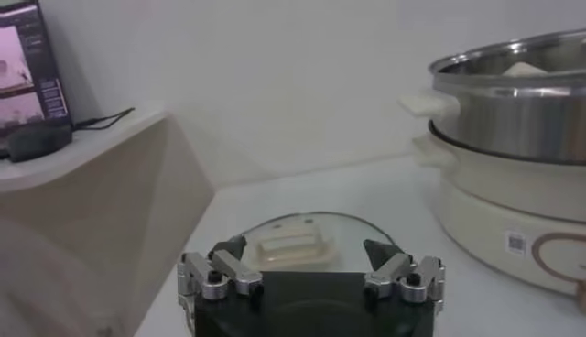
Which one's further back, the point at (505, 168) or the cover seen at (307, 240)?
the cover seen at (307, 240)
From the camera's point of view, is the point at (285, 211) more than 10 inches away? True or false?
true
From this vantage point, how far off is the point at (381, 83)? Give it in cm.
~61.3 centimetres
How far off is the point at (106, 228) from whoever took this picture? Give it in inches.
~31.6 inches
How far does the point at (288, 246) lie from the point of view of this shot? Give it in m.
~0.395 metres
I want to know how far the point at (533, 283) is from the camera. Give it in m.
~0.304 metres
